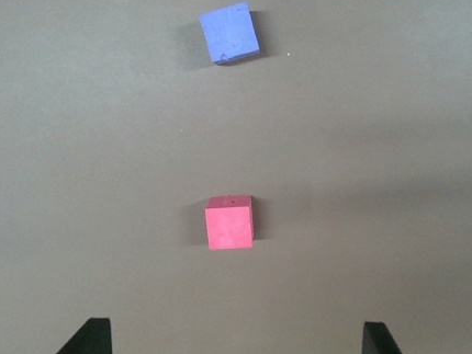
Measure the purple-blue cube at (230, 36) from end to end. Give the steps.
True size ≈ 6.4 cm
Edge pixels: (222, 7), (237, 59)
Size in pixels = sqrt((237 - 222)^2 + (59 - 7)^2) = 54 px
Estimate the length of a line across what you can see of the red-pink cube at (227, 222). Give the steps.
True size ≈ 6.4 cm
Edge pixels: (205, 224), (252, 221)
Size in pixels = sqrt((252 - 205)^2 + (224 - 221)^2) = 47 px
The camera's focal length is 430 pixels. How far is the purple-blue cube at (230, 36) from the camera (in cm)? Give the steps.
Depth = focal length * true size / size in pixels = 430 * 6.4 / 54 = 51.0 cm
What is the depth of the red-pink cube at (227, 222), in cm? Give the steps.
Depth = focal length * true size / size in pixels = 430 * 6.4 / 47 = 58.6 cm
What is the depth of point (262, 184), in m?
0.626
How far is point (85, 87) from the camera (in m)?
0.594
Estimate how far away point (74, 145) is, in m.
0.612
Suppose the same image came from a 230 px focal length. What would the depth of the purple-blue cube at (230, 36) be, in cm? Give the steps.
Depth = focal length * true size / size in pixels = 230 * 6.4 / 54 = 27.3 cm
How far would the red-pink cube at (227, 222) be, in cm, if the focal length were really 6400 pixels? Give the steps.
Depth = focal length * true size / size in pixels = 6400 * 6.4 / 47 = 871.5 cm
